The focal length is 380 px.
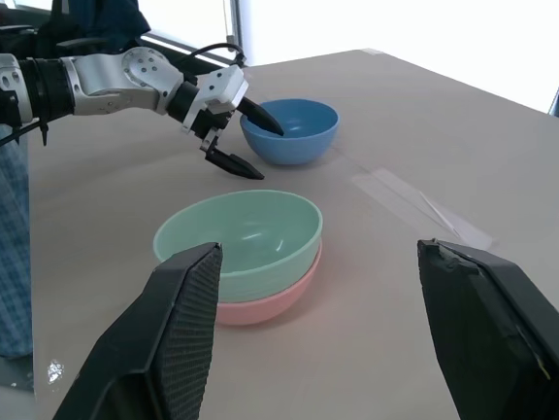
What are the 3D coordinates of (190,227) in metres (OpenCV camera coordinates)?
(-0.075, 0.015, 0.329)

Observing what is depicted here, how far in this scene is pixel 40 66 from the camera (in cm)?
38.1

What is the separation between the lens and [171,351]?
0.063m

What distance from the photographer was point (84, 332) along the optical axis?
0.304 m

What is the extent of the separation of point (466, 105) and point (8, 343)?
1.171 metres

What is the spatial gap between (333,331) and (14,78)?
14.67 inches

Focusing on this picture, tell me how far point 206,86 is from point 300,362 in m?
0.311

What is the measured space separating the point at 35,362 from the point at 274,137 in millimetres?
345

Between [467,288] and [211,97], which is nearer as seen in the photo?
[467,288]

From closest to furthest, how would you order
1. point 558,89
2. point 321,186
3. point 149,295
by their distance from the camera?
point 149,295, point 321,186, point 558,89

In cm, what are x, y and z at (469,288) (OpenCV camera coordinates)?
(3.6, 1.5, 7.3)

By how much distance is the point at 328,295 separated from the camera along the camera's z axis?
33.5 centimetres

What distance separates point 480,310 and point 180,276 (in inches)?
2.23

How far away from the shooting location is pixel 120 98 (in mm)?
415

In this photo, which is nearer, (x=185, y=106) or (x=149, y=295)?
(x=149, y=295)

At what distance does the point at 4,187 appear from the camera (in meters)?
0.807

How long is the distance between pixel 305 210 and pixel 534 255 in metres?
0.236

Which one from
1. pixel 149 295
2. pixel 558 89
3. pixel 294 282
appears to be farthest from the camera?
pixel 558 89

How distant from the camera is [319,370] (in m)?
0.279

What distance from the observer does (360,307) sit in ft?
1.058

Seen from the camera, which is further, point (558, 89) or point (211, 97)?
point (558, 89)

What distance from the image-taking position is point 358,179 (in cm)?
48.3

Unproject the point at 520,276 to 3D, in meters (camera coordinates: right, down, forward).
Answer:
(0.045, 0.012, 0.071)
